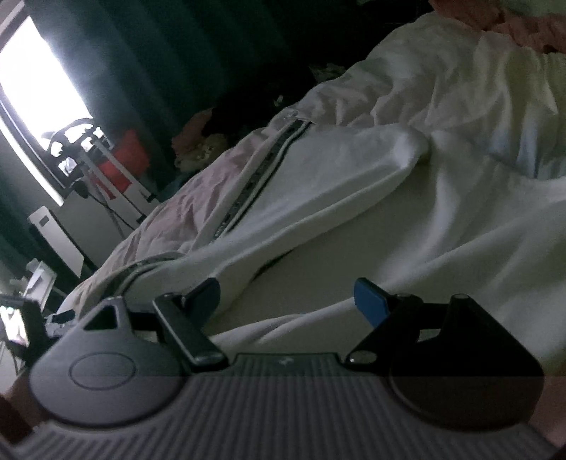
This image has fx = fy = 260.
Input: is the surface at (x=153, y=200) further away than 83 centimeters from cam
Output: yes
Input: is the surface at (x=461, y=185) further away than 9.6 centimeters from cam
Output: yes
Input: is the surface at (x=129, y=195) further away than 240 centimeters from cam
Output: no
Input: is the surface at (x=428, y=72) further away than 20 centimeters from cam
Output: yes
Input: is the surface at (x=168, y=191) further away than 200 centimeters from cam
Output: no
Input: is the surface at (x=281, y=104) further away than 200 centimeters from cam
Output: no
